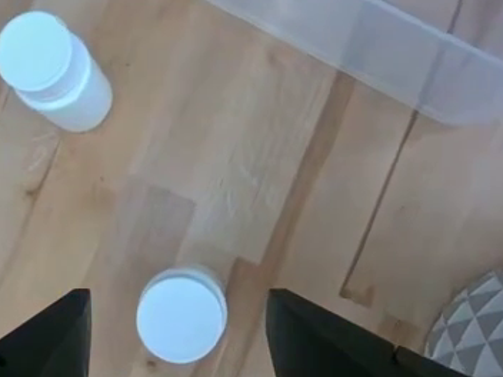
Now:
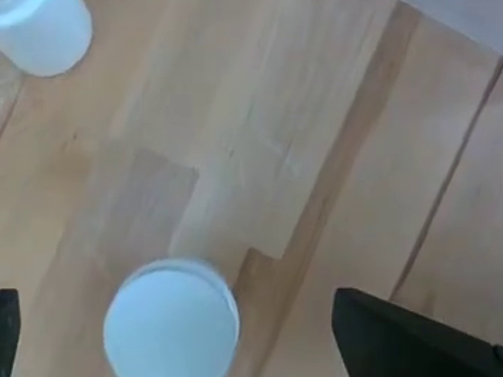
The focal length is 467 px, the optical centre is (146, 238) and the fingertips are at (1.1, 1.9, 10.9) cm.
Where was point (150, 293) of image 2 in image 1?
[167, 294]
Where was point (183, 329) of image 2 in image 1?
[190, 317]
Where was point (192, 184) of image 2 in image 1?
[191, 212]
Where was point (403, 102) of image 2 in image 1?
[345, 143]
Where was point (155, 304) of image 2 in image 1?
[171, 302]
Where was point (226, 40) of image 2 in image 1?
[212, 102]
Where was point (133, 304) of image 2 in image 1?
[157, 302]
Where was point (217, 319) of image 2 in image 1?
[211, 311]
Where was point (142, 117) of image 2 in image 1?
[152, 162]
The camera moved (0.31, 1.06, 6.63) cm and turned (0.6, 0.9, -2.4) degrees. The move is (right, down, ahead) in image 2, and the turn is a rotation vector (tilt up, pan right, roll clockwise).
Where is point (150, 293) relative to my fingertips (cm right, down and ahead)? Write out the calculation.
Same point in image 1: (167, 294)
Lens distortion: small
Without the rotation = (167, 294) rotated by (-0.6, -0.9, 2.4) degrees = (157, 300)
Shift in x = 157 - 150 = 7 px, too small to triangulate
Depth: about 12.1 cm
Right of the camera = (x - centre x) * depth / focal length = (150 - 146) * 12.1 / 467 = 0.1 cm
Down from the camera = (y - centre y) * depth / focal length = (293 - 238) * 12.1 / 467 = 1.4 cm
Offset = (right, down, depth) - fingertips = (0.1, 1.4, 12.1) - (1.1, 1.9, 10.9) = (-1.0, -0.5, 1.2) cm
Between the fingers? maybe
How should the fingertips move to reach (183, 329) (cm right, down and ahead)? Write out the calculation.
Same point in image 1: (190, 317)
Lens distortion: small
Without the rotation = (190, 317) rotated by (-0.6, -0.9, 2.4) degrees = (179, 324)
Shift in y = 324 - 329 = -5 px, too small to triangulate
Depth: about 12.0 cm
Right of the camera = (x - centre x) * depth / focal length = (183 - 146) * 12.0 / 467 = 1.0 cm
Down from the camera = (y - centre y) * depth / focal length = (329 - 238) * 12.0 / 467 = 2.3 cm
Offset = (right, down, depth) - fingertips = (1.0, 2.3, 12.0) - (1.1, 1.9, 10.9) = (-0.1, 0.4, 1.1) cm
Between the fingers? maybe
